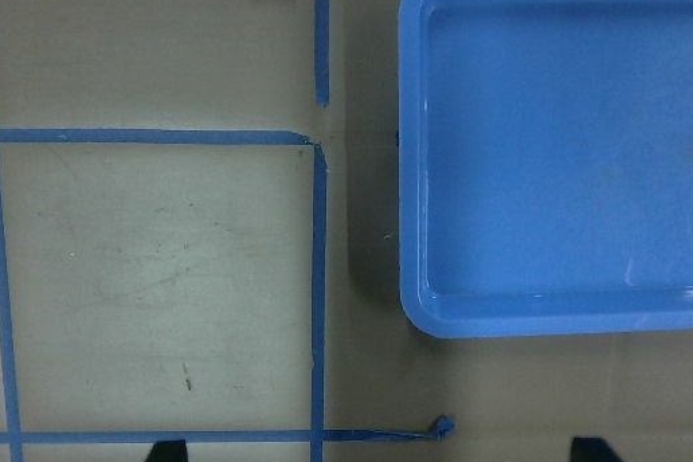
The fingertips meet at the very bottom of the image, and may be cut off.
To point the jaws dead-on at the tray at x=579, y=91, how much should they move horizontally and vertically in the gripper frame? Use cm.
17.0 centimetres to the right / 12.1 centimetres up
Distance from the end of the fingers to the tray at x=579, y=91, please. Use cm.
37.7 centimetres
